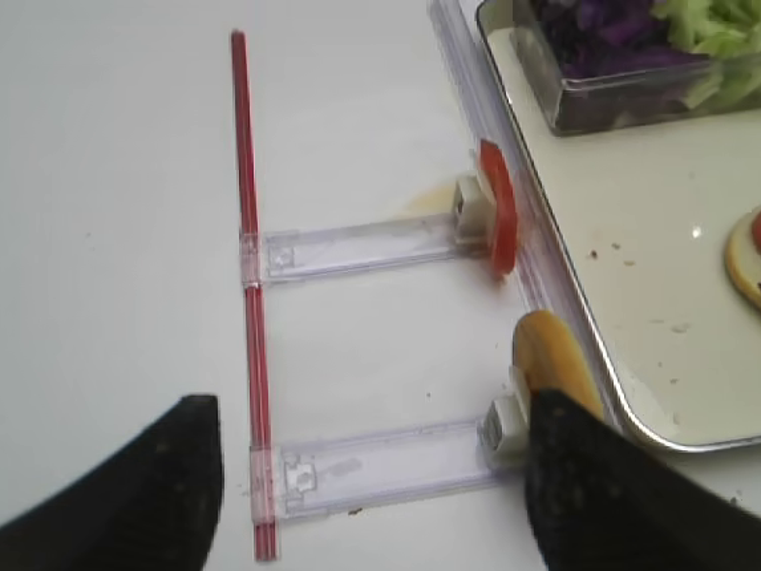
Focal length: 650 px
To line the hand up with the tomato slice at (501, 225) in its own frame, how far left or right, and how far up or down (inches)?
Move the gripper 2.8 in right and 1.0 in down.

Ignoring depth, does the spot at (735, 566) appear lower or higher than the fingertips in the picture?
In the picture, the spot at (735, 566) appears lower than the fingertips.

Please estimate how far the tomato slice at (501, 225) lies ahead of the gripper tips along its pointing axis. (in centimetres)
Around 23.7 cm forward.

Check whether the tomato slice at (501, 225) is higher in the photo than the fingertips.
Yes.

